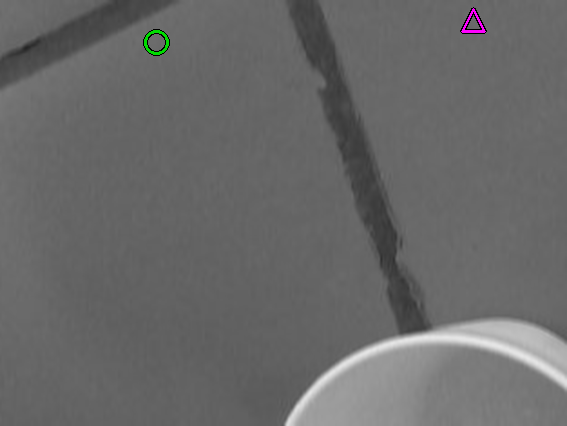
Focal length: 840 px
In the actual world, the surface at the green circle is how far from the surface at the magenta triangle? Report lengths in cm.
10.0 cm.

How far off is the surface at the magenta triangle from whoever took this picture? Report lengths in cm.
23.1 cm.

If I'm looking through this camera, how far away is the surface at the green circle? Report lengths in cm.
27.1 cm.

